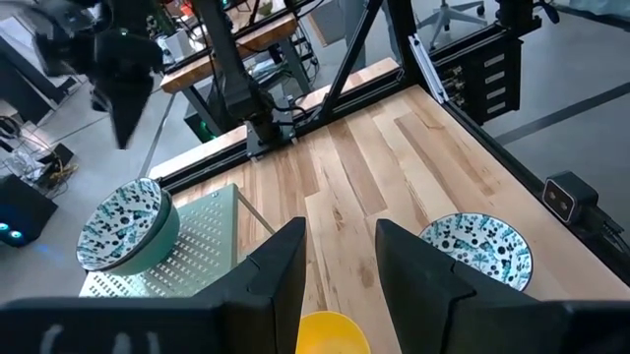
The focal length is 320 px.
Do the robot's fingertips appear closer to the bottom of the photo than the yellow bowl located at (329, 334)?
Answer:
No.
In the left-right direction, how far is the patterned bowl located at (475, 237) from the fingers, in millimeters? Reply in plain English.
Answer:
The arm's lateral step to align the jaws with the patterned bowl located at (475, 237) is 192 mm to the right.
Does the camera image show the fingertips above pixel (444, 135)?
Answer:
No.
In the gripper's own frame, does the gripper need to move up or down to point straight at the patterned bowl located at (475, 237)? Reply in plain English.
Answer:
In the gripper frame, pointing straight at the patterned bowl located at (475, 237) requires the gripper to move down.
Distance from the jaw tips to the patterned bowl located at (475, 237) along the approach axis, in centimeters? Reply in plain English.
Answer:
The approach-axis offset between the TCP and the patterned bowl located at (475, 237) is 26 cm.
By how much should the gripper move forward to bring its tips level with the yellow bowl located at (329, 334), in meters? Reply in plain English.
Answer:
Along the gripper's pointing direction, the yellow bowl located at (329, 334) lies ahead of the fingertips by 0.22 m.
